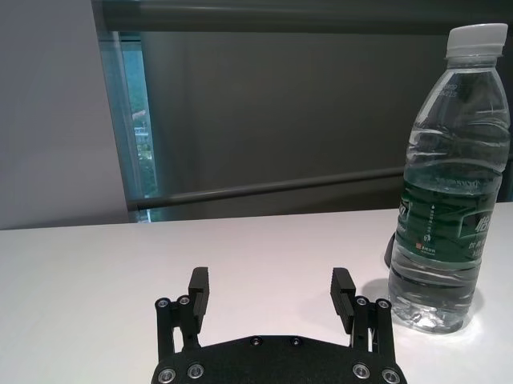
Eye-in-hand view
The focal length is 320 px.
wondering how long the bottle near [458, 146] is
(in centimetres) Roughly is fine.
It's about 23 cm long.
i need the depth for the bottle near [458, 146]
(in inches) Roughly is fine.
8 in or so.
